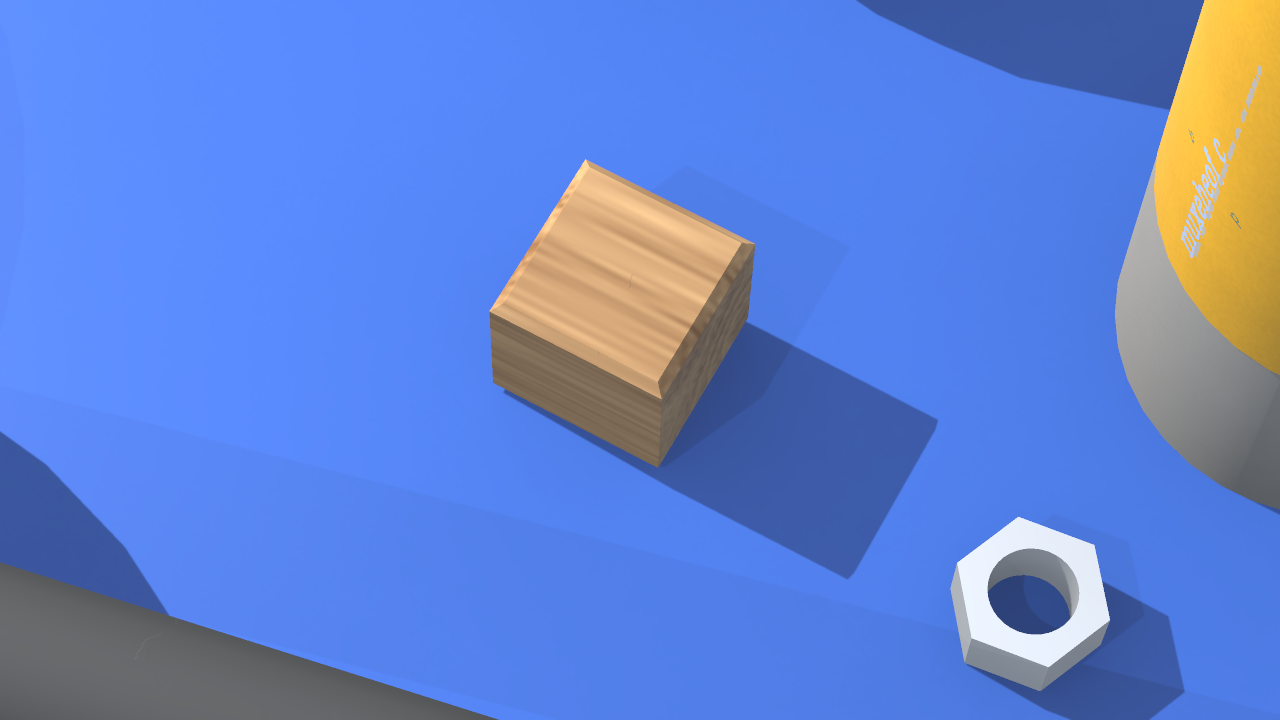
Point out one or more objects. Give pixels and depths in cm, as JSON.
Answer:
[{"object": "nut", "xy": [1047, 564], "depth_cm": 50.6}]

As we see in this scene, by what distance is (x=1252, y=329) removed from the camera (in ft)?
1.561

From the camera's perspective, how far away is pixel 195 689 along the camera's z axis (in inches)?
15.07

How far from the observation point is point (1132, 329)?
51.6 cm

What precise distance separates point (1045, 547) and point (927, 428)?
0.028 meters

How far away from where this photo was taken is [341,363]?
0.524m

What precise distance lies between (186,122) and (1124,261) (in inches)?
5.47

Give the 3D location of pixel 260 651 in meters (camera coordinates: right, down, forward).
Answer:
(-0.040, 0.031, 0.389)

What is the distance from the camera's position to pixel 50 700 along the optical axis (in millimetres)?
386

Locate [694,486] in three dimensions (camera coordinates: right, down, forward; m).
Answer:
(0.008, 0.018, 0.516)

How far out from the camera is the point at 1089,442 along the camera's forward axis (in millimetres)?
520

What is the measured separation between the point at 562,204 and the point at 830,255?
0.155ft

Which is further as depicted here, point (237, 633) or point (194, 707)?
point (237, 633)

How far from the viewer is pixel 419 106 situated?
21.30 inches

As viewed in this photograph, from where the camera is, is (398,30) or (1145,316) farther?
(398,30)

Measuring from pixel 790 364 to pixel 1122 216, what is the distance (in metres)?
0.055

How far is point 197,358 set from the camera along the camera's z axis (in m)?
0.523

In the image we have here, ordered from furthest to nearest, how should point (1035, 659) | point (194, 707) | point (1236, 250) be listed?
point (1035, 659) → point (1236, 250) → point (194, 707)
